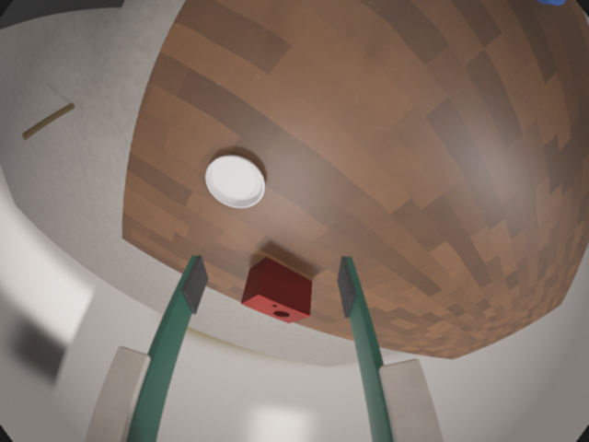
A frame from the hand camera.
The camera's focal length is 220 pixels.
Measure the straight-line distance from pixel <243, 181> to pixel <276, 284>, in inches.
6

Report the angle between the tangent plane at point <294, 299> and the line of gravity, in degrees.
0

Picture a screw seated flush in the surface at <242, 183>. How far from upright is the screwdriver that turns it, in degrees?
0

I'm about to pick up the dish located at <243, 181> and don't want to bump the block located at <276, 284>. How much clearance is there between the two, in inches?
4

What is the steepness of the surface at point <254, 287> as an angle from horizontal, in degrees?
90

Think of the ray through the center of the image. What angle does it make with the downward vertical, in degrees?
44

